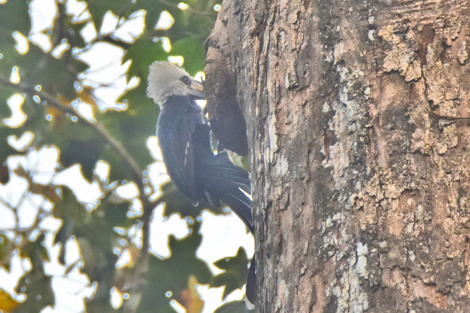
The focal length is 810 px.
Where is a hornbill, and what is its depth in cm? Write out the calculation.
Location: (196, 149)
Opposite edges: (154, 63), (254, 301)
Apparent size = sqrt((254 - 154)**2 + (301 - 63)**2) = 258 px
True size ~ 60.0 cm
Distance from the camera = focal length * true size / apparent size = 810 * 60.0 / 258 = 188.4 cm
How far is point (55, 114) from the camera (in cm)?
212.4
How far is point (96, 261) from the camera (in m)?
1.97
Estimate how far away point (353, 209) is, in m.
1.12
